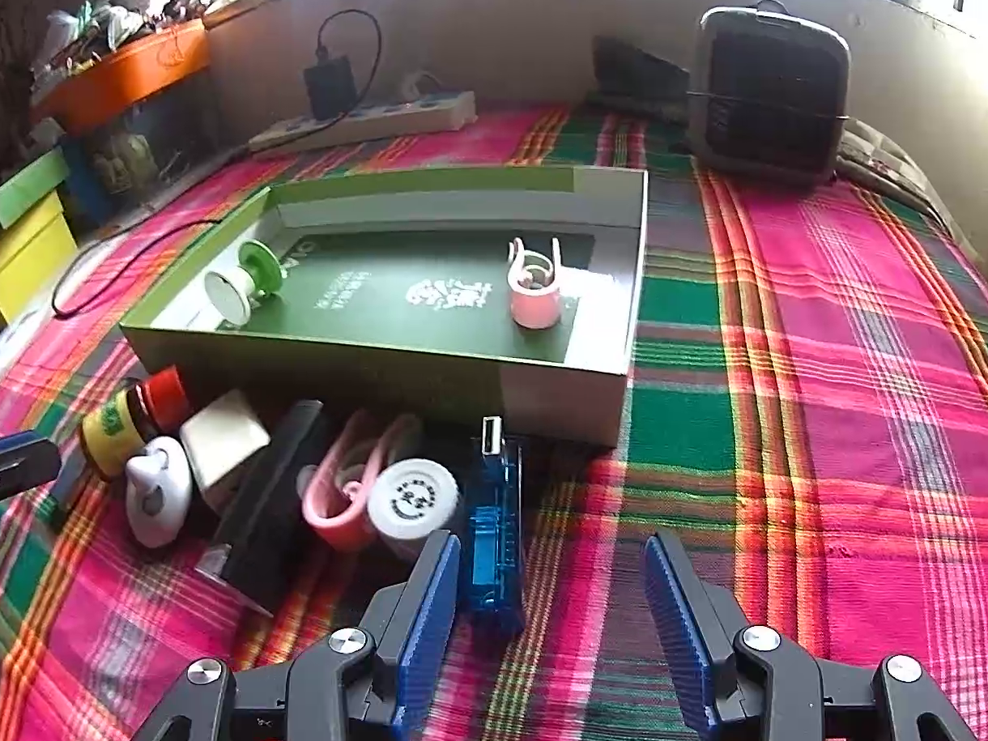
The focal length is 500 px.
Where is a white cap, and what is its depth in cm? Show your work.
Position in the image: (415, 495)
Edge pixels: (378, 531), (447, 469)
Apparent span = √((447 - 378)² + (531 - 469)²) = 93 px
Real span ≈ 2.6 cm
Distance from the camera = focal length · real span / apparent span = 500 · 2.6 / 93 = 14.0 cm
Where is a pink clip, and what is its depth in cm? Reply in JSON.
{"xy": [345, 490], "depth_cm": 14.1}
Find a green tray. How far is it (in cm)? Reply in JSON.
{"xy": [389, 360], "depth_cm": 15.3}
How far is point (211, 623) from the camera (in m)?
0.124
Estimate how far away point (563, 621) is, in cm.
12.8
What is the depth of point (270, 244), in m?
0.277
